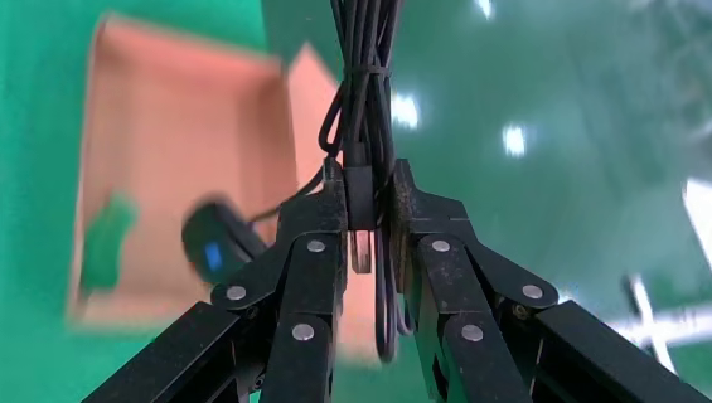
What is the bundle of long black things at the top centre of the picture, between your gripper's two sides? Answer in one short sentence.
It is a bundle of black cables tied together.
Depth estimate for point x=624, y=401, please.
about 3.3 inches
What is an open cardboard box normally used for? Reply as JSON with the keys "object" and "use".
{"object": "open cardboard box", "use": "holding, storing or shipping things"}
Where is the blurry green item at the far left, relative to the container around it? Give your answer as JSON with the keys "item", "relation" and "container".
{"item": "blurry green item", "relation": "in", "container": "open orange-brown box"}
Where along the depth axis is point x=541, y=383, counting from the camera?
about 3.9 inches
